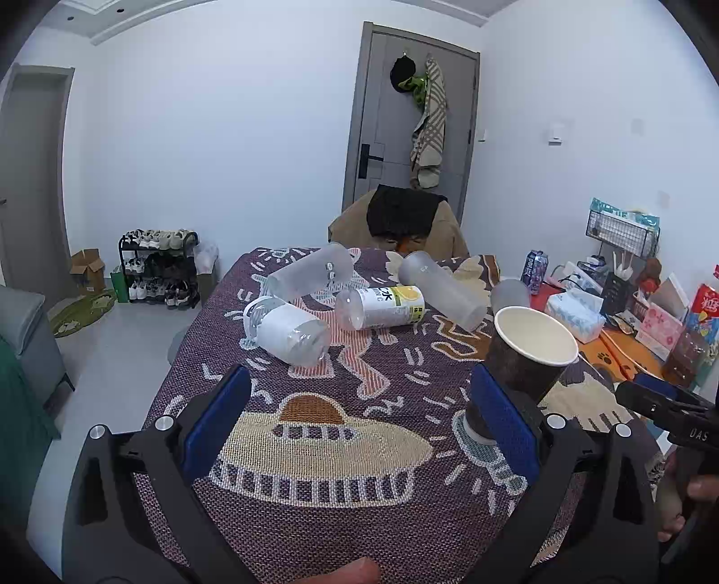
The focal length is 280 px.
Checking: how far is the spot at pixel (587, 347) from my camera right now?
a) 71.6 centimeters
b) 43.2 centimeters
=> b)
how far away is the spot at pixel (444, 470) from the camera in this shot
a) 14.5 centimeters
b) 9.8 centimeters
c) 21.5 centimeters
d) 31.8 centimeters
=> c)
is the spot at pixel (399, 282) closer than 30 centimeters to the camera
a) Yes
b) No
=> b)
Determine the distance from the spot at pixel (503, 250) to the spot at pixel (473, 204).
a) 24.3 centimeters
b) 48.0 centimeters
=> b)
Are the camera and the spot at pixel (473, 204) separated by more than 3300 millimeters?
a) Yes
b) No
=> b)
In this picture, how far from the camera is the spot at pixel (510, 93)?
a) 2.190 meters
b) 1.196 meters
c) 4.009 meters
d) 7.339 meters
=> b)
